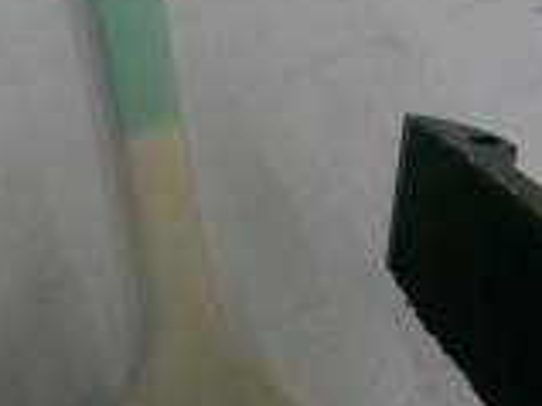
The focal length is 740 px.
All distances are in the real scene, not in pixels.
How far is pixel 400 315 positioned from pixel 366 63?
0.048 meters

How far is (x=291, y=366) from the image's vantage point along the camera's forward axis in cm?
12.6

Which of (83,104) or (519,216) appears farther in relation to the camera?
(83,104)

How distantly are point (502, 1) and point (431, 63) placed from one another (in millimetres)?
22

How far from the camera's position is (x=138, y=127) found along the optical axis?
0.433 ft

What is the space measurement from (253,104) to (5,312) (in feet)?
0.192

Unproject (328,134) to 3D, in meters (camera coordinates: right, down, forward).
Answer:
(0.010, -0.013, 0.141)

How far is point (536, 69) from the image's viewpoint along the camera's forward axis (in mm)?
156

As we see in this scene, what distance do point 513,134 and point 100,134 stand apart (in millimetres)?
77

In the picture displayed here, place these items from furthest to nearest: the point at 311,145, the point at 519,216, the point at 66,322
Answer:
the point at 311,145 → the point at 66,322 → the point at 519,216

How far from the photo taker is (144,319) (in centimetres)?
12.3

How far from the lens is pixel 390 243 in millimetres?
132

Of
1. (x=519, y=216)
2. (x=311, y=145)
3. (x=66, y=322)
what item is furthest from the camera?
(x=311, y=145)

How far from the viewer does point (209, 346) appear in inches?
4.81

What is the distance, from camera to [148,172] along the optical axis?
0.426 ft

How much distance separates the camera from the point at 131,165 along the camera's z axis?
13.0cm

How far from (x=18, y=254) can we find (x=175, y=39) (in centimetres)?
5.1

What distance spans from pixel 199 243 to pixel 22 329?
3.3cm

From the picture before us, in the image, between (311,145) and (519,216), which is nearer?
(519,216)

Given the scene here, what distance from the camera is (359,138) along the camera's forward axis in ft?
0.466

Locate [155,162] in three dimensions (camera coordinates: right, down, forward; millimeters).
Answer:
(-21, -7, 131)

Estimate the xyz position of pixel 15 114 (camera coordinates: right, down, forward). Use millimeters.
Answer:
(-46, -16, 128)
